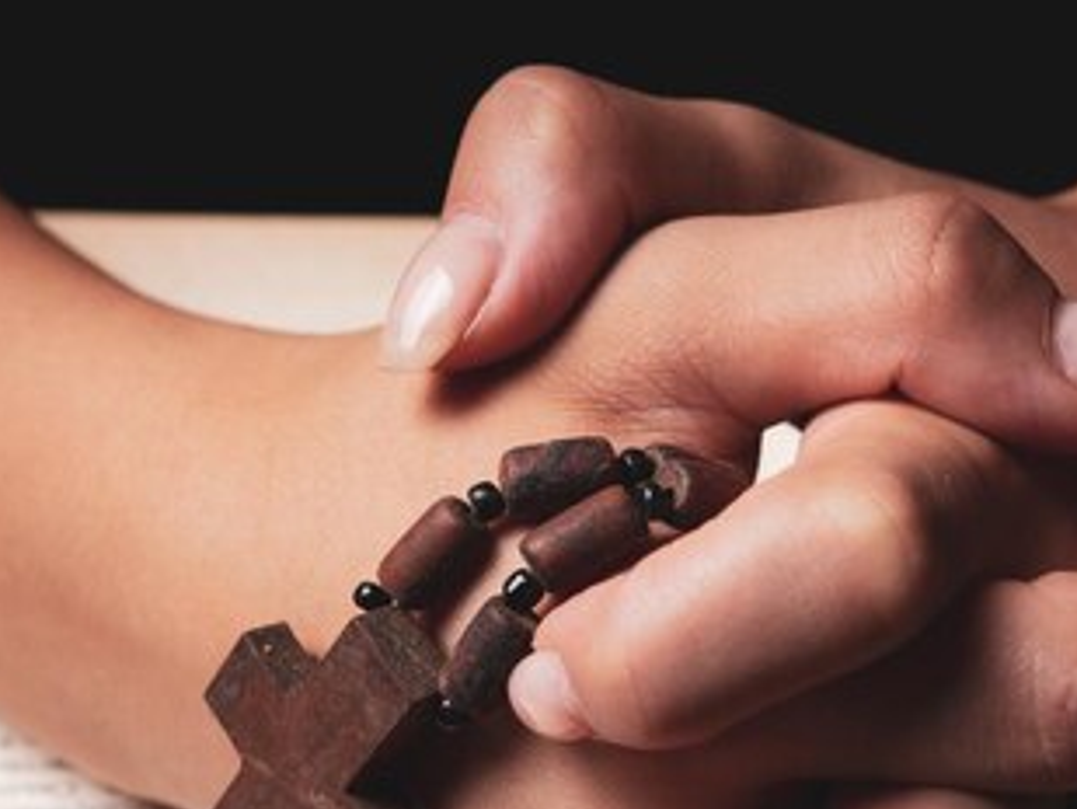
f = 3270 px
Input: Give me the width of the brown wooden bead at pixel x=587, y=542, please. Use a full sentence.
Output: A grasp on the brown wooden bead at pixel x=587, y=542 requires a jaw opening of about 0.007 metres.
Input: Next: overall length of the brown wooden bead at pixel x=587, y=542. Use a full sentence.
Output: The estimated length of the brown wooden bead at pixel x=587, y=542 is 0.012 metres.
